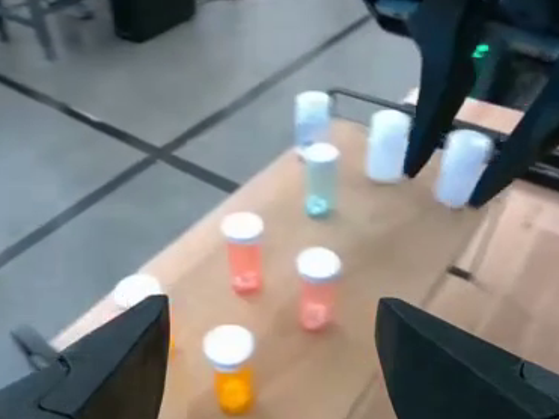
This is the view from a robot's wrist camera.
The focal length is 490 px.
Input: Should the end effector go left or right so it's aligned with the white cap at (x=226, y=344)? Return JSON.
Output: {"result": "left"}
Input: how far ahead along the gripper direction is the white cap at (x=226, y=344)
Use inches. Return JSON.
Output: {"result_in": 5.4}
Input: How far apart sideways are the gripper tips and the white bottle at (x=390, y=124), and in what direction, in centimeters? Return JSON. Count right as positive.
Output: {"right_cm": 12.4}
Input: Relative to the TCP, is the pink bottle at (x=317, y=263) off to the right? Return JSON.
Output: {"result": true}
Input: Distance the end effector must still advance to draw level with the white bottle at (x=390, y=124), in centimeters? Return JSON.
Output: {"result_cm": 34.3}
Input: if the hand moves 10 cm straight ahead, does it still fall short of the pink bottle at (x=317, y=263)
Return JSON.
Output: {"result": true}
